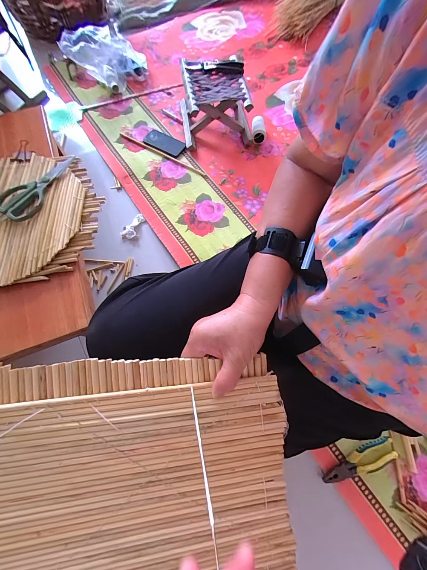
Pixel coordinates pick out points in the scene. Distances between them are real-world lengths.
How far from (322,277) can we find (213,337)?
0.142 metres

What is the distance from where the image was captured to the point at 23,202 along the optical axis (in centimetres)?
53.1

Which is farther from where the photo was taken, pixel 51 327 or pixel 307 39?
pixel 307 39

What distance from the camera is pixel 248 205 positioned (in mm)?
850

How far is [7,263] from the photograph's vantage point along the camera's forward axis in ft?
1.633

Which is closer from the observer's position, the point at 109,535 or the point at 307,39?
the point at 109,535

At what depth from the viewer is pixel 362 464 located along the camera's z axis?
573 mm

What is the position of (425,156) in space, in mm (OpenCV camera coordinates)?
(137, -83, 156)

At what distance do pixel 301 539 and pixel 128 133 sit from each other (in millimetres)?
1371

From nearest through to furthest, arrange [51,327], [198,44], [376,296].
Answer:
[376,296]
[51,327]
[198,44]

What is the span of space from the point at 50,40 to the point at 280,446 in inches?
67.88

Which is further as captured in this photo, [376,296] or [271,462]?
[271,462]

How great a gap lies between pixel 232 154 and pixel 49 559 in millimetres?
1042

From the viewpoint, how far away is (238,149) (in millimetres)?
924

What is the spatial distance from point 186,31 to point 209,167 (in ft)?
2.493

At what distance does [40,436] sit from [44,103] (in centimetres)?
129.0

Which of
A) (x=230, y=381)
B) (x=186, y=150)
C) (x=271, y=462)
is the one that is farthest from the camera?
(x=186, y=150)

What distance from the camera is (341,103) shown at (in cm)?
20.2

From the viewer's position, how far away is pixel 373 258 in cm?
19.5

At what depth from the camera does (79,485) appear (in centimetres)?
25.0

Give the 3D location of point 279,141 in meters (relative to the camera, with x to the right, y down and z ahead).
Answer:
(0.262, -0.566, 0.957)

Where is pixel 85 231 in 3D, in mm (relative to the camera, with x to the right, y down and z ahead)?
(-283, -118, 535)

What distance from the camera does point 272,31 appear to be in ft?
3.730
